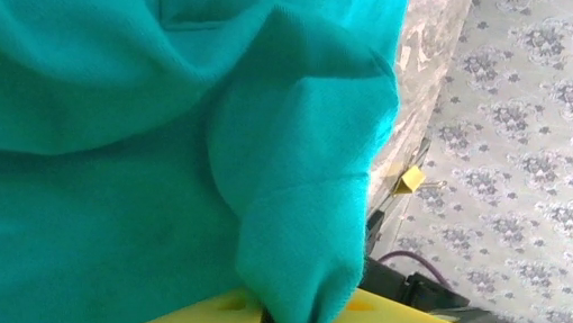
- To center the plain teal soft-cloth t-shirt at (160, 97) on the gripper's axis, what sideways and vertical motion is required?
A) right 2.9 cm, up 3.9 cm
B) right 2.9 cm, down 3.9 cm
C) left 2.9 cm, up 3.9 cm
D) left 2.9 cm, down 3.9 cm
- C
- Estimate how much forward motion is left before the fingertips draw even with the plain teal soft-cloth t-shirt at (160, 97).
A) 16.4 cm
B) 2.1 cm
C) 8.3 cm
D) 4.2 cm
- B
